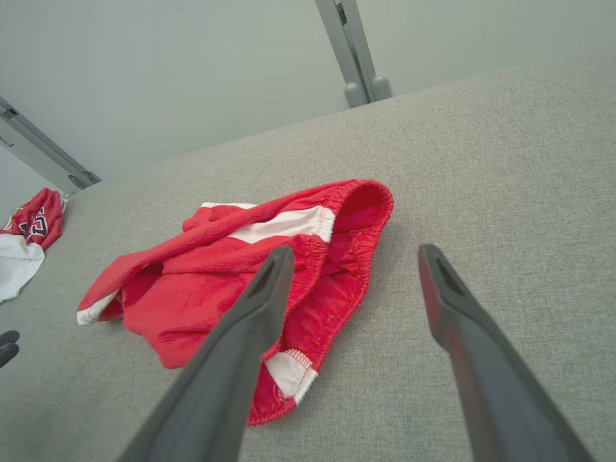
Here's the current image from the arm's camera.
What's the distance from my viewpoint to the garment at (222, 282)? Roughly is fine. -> 26 cm
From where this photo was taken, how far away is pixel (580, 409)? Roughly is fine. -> 15 cm
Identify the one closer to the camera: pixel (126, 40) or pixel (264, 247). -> pixel (264, 247)
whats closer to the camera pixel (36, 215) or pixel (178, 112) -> pixel (36, 215)
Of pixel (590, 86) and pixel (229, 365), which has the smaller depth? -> pixel (229, 365)
